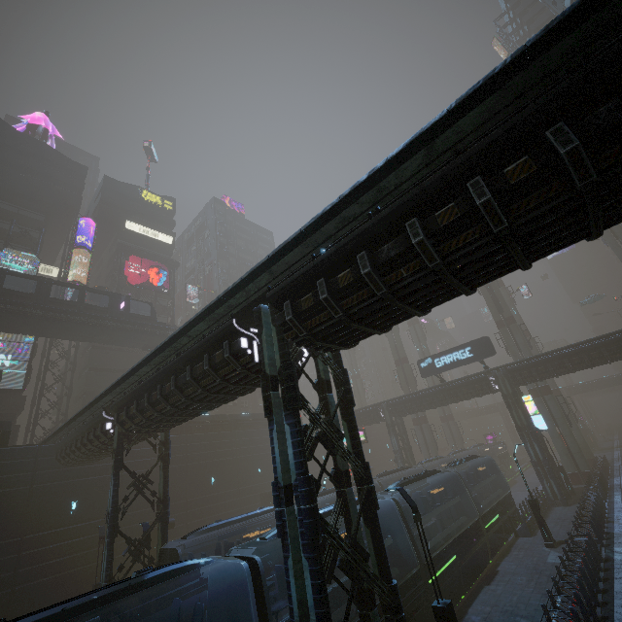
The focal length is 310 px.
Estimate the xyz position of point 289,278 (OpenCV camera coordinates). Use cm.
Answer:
(-62, -93, 888)

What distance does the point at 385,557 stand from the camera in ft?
28.5

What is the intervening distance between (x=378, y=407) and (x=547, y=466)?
17126 mm

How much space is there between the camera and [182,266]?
69.9m

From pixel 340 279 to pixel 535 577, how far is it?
62.3ft

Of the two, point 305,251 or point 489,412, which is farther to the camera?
point 489,412

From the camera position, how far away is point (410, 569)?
13531 mm

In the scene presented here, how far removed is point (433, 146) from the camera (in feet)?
20.3

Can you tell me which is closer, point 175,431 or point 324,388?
point 324,388

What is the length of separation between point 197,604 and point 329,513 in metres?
5.83

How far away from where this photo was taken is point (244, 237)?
73.4 meters

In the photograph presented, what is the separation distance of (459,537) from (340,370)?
13399mm

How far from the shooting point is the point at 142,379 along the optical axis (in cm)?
1546

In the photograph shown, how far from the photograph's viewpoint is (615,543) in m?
17.4

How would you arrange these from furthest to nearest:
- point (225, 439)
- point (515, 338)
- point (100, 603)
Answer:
point (515, 338)
point (225, 439)
point (100, 603)

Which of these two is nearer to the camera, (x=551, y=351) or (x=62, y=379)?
(x=551, y=351)

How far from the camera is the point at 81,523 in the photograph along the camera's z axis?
24.5 m

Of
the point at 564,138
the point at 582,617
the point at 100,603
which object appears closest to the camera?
the point at 564,138

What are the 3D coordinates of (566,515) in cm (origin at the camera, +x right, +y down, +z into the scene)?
(1953, 1566, 2381)

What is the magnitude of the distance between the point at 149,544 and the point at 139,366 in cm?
1077

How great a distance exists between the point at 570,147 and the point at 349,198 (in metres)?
3.87

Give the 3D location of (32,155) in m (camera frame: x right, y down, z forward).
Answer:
(-40.12, -22.34, 44.81)

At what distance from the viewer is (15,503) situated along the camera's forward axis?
22.3 meters
